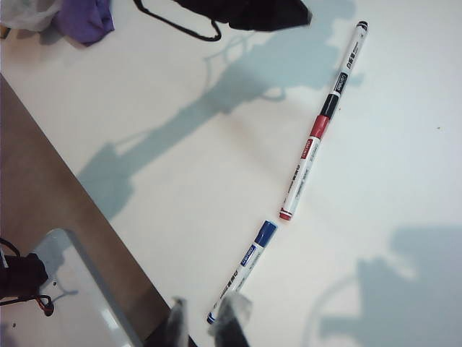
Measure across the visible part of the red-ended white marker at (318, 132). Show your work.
Physical size ≈ 29.0 cm
Edges: (283, 219), (363, 21)
Size in the image = sqrt((363 - 283)^2 + (219 - 21)^2) = 214 px
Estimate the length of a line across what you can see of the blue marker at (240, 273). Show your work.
Physical size ≈ 14.7 cm
Edges: (210, 323), (272, 222)
Size in the image = sqrt((272 - 210)^2 + (323 - 222)^2) = 119 px
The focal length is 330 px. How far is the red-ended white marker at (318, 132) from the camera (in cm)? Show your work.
Depth = focal length * physical size / size in the image = 330 * 29.0 / 214 = 44.7 cm
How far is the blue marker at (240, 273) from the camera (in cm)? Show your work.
Depth = focal length * physical size / size in the image = 330 * 14.7 / 119 = 40.8 cm
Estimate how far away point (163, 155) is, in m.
0.513
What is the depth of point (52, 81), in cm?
64.5
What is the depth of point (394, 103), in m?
0.421
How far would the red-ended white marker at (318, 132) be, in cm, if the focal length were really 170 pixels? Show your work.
Depth = focal length * physical size / size in the image = 170 * 29.0 / 214 = 23.0 cm
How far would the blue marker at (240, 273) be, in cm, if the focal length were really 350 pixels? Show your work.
Depth = focal length * physical size / size in the image = 350 * 14.7 / 119 = 43.2 cm
